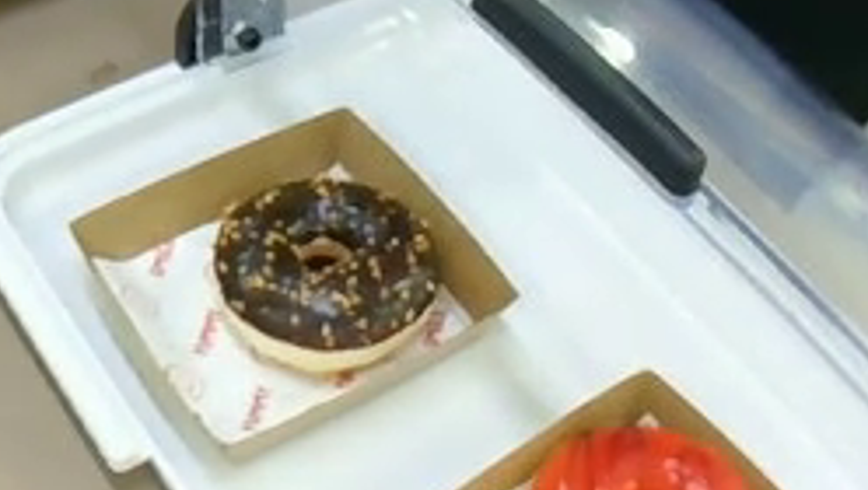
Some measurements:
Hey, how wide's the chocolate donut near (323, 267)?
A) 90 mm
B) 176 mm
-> A
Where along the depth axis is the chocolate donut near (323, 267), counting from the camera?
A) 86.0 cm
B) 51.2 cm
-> B
